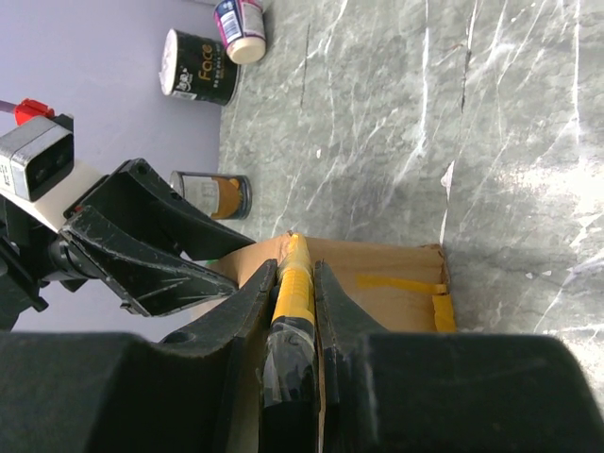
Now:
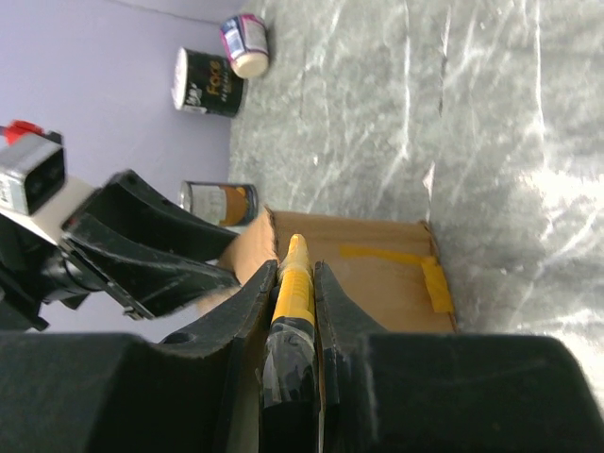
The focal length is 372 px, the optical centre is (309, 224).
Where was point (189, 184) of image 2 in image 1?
[180, 175]
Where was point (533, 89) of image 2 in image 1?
[569, 88]
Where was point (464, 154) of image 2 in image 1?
[488, 153]
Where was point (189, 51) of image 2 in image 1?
[179, 33]
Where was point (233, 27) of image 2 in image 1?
[230, 10]
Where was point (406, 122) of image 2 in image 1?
[423, 117]
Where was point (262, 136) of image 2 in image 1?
[257, 126]
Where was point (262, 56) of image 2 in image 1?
[260, 41]
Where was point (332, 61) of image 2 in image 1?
[339, 50]
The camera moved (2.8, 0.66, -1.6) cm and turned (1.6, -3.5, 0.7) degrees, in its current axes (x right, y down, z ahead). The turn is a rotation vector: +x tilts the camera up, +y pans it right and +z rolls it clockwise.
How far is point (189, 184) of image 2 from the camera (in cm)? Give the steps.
Same point in image 1: (180, 175)
Lens distortion: small
Without the rotation = (180, 175) rotated by (-1.6, 3.5, -0.7) degrees = (205, 188)
Shift in x = 205 − 189 = 16 px
Pixels from centre = 205 − 309 = -104 px
Depth = (focal length × move right − pixels from centre × move ahead) / shift = (372 × 2.8 − (-104) × (-1.6)) / 16 = (1041.6 − 166.4) / 16 = 875.2 / 16 = 54.7 cm
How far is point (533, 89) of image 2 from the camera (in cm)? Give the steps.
Same point in image 1: (569, 88)
Lens distortion: small
Without the rotation = (569, 88) rotated by (-1.6, 3.5, -0.7) degrees = (600, 90)
Shift in x = 600 − 533 = 67 px
Pixels from centre = 600 − 309 = 291 px
Depth = (focal length × move right − pixels from centre × move ahead) / shift = (372 × 2.8 − 291 × (-1.6)) / 67 = (1041.6 − (-465.6)) / 67 = 1507.2 / 67 = 22.5 cm
